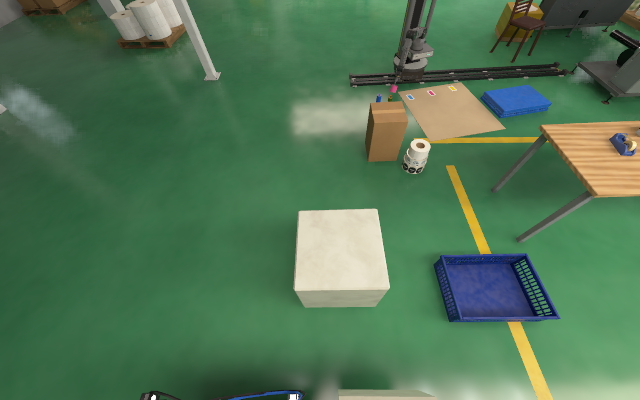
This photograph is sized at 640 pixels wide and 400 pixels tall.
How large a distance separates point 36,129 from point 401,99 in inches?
192.03

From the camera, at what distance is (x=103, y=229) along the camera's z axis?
86.13 inches

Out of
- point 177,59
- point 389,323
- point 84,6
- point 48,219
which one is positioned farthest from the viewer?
point 84,6

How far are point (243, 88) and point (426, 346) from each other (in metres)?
3.69

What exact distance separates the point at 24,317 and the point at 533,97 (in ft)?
17.51

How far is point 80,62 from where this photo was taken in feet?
13.76

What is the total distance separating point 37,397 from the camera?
4.926 feet

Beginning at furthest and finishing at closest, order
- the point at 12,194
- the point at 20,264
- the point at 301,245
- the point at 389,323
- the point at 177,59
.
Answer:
the point at 177,59 → the point at 12,194 → the point at 20,264 → the point at 389,323 → the point at 301,245

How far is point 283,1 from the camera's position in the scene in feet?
17.77

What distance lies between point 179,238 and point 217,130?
1.46 meters

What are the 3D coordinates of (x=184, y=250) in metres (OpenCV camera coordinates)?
(-1.172, 0.437, 2.023)

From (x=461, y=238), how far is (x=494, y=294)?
453mm

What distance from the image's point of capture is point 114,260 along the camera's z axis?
2.01 metres

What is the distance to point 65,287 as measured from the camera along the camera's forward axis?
189.6 centimetres

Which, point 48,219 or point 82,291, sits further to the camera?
point 48,219

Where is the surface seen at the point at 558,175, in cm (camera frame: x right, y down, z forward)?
(230.0, -23.6, 225.5)

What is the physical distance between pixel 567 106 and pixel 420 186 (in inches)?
90.62

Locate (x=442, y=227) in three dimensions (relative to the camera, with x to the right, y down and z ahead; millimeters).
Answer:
(1056, 237, 2015)

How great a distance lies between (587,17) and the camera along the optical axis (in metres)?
3.57

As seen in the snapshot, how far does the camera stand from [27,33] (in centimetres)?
514.2

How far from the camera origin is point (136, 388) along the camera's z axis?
150.0cm

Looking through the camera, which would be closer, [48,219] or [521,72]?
[48,219]
